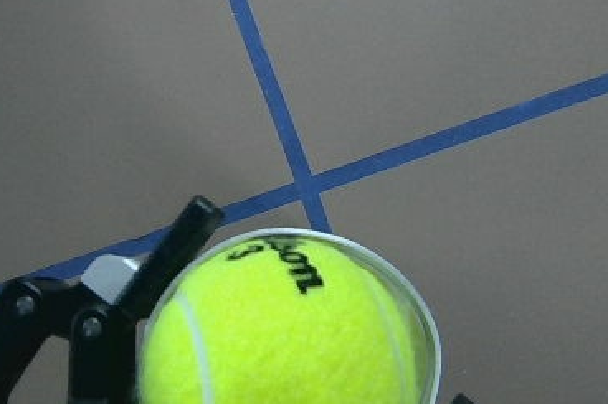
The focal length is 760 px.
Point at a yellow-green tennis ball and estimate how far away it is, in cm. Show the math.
Location: (280, 381)
Edges: (141, 371), (417, 371)
Apparent size = 417 - 141 = 276 px
Actual size ≈ 6.8 cm
Depth = focal length × actual size / apparent size = 760 × 6.8 / 276 = 18.7 cm
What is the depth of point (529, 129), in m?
0.410
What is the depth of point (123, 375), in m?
0.208
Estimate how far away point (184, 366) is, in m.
0.176
